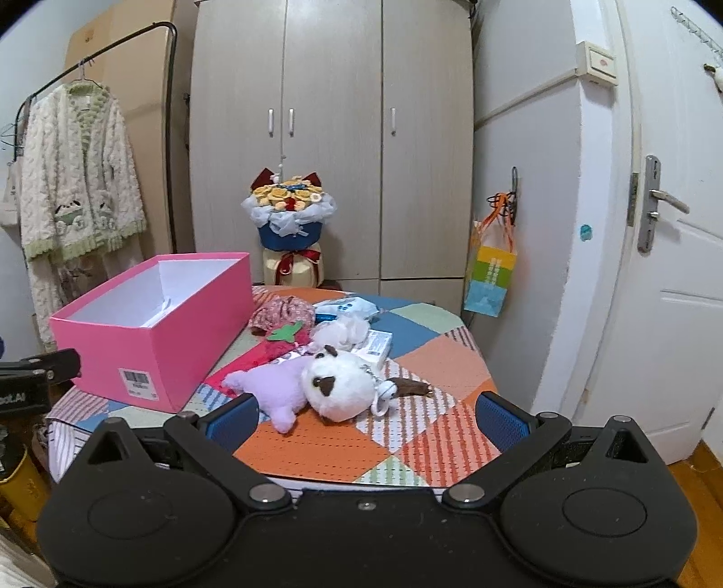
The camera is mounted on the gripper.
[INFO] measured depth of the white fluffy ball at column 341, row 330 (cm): 43.1
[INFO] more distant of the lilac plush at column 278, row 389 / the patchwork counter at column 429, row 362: patchwork counter
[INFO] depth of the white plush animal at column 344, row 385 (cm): 31.0
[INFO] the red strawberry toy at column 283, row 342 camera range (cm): 42.4
